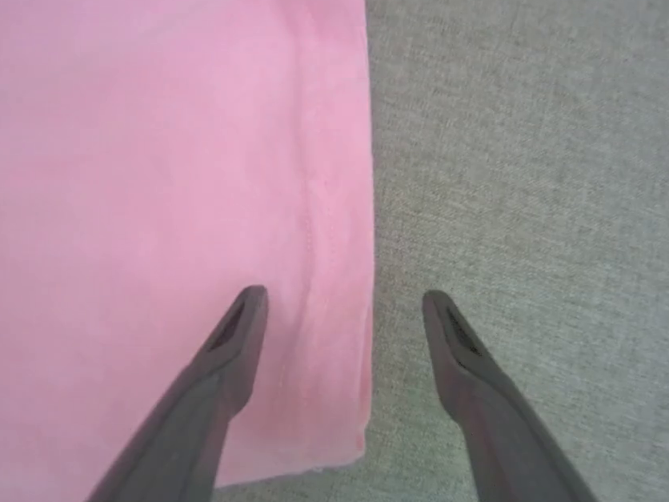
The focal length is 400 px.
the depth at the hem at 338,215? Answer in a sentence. It's about 11.7 cm away.
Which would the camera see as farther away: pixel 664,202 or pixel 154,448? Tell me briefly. Pixel 664,202.
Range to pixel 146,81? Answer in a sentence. It's roughly 11.9 cm from the lens.
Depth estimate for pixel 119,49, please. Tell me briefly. Looks like 12.0 cm.
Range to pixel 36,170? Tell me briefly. 11.6 cm.
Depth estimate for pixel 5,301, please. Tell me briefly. About 11.2 cm from the camera.
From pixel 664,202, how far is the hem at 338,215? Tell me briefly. About 10.3 cm apart.
